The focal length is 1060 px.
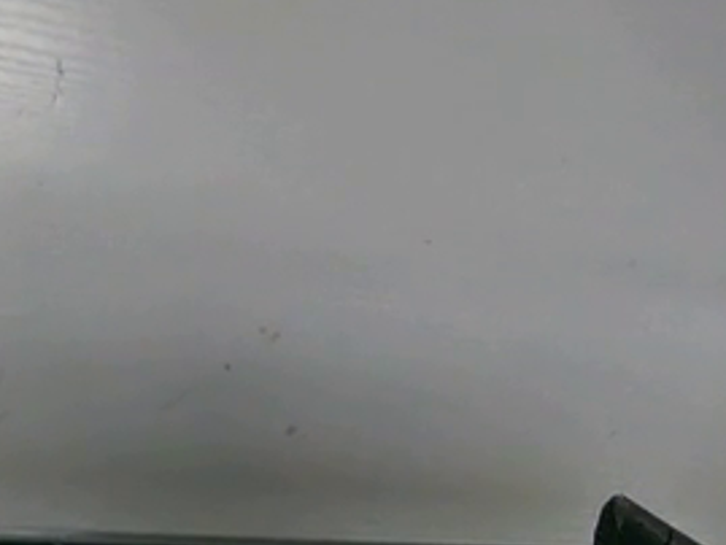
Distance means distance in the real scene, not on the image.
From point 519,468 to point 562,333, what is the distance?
0.196 ft

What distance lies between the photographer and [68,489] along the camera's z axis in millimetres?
389

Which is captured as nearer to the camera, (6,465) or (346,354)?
(6,465)

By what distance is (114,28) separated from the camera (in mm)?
377

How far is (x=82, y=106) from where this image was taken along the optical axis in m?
0.38

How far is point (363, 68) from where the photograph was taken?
0.41m

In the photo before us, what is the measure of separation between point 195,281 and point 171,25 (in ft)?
0.30

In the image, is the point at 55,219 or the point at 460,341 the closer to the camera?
the point at 55,219

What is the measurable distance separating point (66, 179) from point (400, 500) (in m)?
0.18

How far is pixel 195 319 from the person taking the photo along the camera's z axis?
397 millimetres

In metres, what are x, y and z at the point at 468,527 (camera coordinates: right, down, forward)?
(0.044, 0.108, 0.443)

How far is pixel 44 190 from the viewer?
1.232 feet

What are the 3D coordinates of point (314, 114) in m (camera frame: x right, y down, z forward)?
(-0.018, -0.058, 0.402)

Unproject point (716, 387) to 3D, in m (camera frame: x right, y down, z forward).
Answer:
(0.156, 0.051, 0.472)

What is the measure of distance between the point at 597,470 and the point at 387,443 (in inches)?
3.89

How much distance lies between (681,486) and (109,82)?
0.980 ft

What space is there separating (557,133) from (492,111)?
30mm

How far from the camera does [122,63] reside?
37.9 cm

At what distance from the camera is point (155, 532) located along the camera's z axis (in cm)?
40.2

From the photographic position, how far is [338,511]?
0.42 metres

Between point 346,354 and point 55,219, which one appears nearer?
point 55,219
